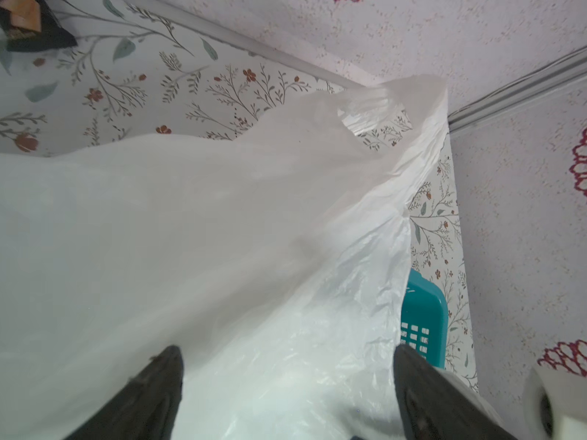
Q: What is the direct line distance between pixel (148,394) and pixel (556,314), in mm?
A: 679 mm or so.
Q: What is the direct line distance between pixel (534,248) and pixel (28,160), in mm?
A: 767 mm or so.
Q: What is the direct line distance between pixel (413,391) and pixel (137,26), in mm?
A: 389 mm or so.
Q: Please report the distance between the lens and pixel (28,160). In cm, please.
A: It's about 19.8 cm away.
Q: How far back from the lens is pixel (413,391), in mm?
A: Pixel (413,391) sits about 81 mm away.
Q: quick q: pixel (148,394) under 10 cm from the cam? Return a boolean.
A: true
